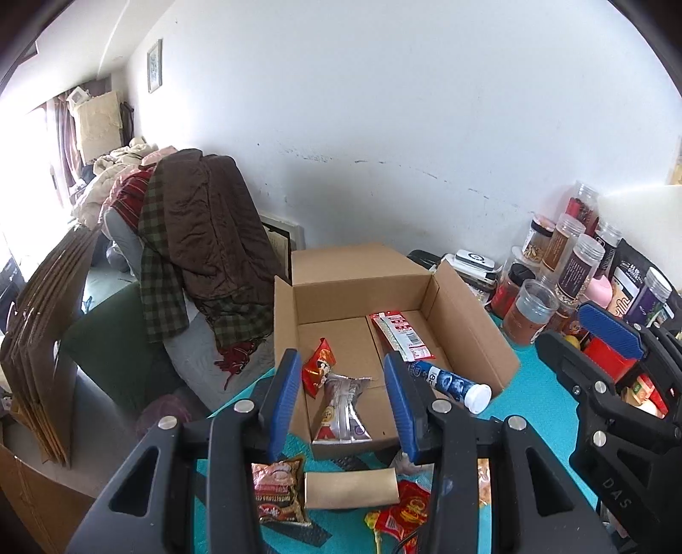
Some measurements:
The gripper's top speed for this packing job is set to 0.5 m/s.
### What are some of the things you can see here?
Snack packets, jars, clothes, a picture frame and robot grippers

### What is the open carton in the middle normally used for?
It is normally used for packing, storing or shipping things.

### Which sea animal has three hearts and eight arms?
An octopus

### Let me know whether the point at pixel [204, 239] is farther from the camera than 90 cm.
nope

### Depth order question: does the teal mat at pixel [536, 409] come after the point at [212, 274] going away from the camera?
nope

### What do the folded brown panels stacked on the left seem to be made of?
They seem to be made of cardboard.

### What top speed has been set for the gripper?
0.5 m/s

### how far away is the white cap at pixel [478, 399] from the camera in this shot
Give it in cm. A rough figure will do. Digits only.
23

